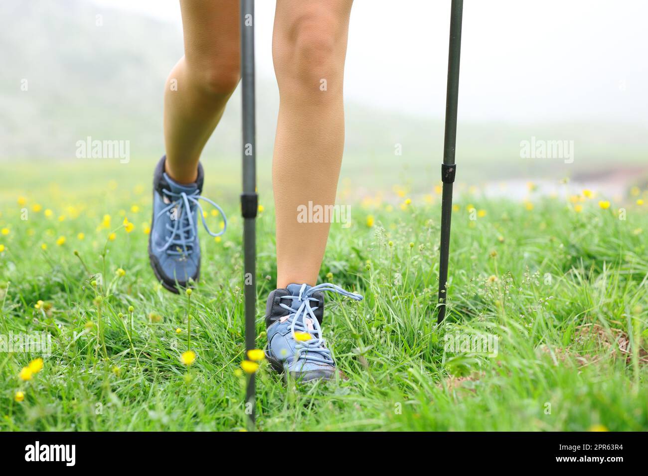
deeper object, the blue hiking shoe located at <177, 229> vs point <311, 389> = the blue hiking shoe located at <177, 229>
range to point <296, 70> = 40.0 inches
3D dist the blue hiking shoe located at <177, 229> to point <296, 70> = 17.7 inches
point <396, 351> ↔ point <311, 389> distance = 6.0 inches
range to point <387, 324> = 43.2 inches
